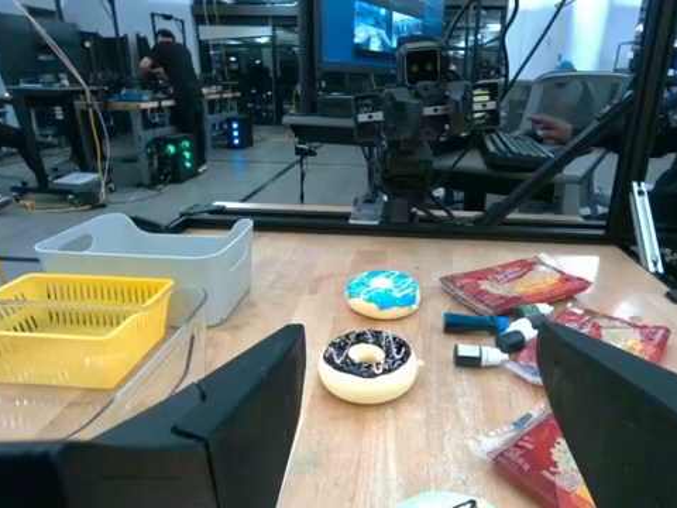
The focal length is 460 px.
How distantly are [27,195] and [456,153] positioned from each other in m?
4.063

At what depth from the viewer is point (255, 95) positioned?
4.912 metres

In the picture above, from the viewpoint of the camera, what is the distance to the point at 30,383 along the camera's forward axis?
0.402 metres

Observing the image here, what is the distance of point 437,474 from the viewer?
301 mm

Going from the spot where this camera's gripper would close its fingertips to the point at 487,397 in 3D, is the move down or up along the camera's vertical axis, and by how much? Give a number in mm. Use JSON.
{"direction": "down", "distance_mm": 100}

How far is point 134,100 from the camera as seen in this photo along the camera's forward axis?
397.5 cm

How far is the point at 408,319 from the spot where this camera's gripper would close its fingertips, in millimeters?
399

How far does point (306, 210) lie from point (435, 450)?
1.938 feet

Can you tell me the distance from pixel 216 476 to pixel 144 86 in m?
4.821

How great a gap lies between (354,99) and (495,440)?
41.7 centimetres

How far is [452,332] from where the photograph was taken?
468 millimetres

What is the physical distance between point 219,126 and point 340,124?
4075 millimetres

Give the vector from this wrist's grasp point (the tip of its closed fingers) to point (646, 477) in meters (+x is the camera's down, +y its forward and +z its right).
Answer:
(0.014, -0.043, 0.028)

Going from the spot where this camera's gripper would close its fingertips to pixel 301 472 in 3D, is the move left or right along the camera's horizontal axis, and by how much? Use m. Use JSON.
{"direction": "left", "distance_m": 0.044}

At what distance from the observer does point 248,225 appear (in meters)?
0.560

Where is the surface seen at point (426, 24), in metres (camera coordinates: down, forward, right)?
(-0.657, 1.293, 0.254)

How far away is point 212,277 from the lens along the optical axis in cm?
47.9

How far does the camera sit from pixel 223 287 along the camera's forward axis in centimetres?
49.1

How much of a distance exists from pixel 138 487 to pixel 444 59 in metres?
0.594

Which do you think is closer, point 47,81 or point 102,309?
point 102,309

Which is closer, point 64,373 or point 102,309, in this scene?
point 64,373

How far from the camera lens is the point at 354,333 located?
422 millimetres

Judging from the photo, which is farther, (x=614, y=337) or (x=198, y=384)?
(x=614, y=337)

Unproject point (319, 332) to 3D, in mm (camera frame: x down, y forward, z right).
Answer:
(81, 479, -19)

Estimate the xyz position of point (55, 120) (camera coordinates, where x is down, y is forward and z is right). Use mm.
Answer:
(-1122, 4043, -2368)

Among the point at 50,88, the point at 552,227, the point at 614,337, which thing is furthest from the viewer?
the point at 50,88

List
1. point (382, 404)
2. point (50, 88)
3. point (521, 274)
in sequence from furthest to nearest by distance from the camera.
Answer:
point (50, 88) > point (521, 274) > point (382, 404)
